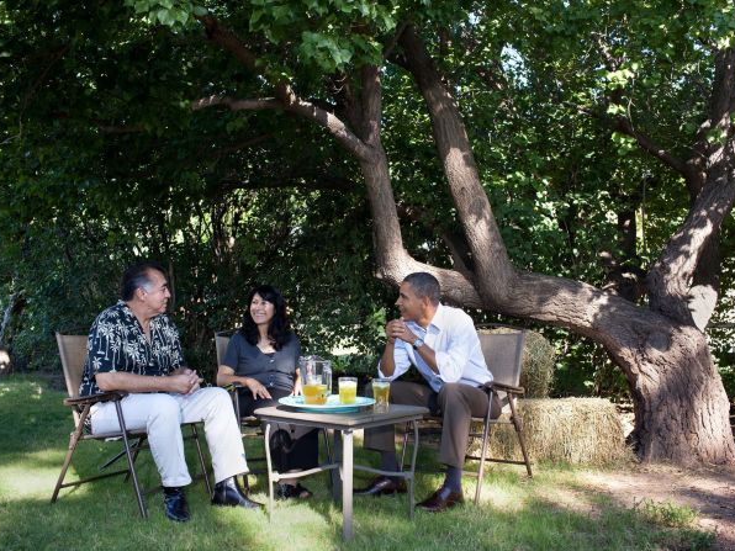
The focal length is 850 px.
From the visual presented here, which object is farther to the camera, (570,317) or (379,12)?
(570,317)

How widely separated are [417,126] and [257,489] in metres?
4.29

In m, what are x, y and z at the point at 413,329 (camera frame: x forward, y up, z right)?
(4.85, -0.31, 0.26)

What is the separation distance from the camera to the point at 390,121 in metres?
8.19

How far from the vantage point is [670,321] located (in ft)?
20.2

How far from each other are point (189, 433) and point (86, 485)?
5.48 ft

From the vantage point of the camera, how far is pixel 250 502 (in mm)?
4380

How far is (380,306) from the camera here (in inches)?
308

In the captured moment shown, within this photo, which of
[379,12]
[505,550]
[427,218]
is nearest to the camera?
[505,550]

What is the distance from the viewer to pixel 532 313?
6.32 meters

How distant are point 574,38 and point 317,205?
305 cm

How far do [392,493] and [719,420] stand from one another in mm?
2562

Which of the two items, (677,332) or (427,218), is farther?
(427,218)

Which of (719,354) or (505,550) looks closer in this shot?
(505,550)

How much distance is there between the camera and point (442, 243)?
25.8 ft

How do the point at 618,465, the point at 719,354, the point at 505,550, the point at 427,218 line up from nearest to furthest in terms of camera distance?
the point at 505,550 < the point at 618,465 < the point at 427,218 < the point at 719,354

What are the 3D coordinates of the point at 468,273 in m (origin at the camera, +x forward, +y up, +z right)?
(6.72, 0.02, 0.80)

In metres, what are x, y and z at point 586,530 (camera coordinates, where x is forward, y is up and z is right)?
(4.11, -1.24, 1.06)

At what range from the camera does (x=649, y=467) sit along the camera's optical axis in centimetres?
570

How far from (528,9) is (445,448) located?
141 inches

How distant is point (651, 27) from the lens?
5.93 m

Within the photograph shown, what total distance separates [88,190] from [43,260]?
11.3 ft

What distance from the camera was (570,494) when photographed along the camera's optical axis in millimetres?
4924
